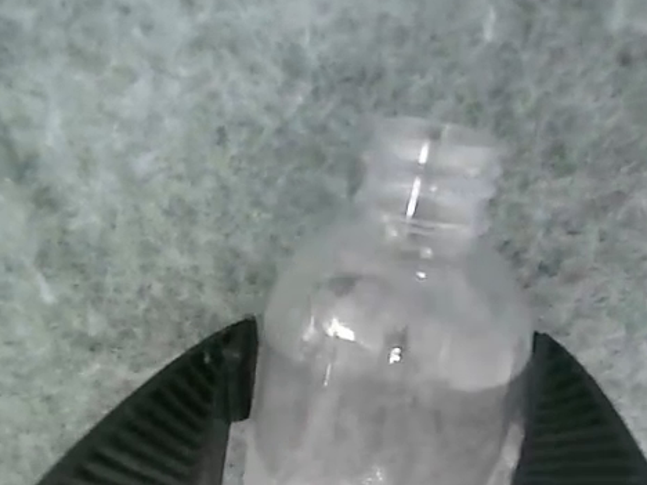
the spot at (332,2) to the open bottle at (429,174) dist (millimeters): 34
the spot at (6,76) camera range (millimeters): 108
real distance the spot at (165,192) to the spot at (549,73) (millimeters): 72
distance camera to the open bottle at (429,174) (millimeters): 114
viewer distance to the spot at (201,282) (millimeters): 123
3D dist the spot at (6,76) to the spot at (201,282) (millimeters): 50
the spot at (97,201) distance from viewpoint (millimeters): 117
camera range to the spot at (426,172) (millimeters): 114
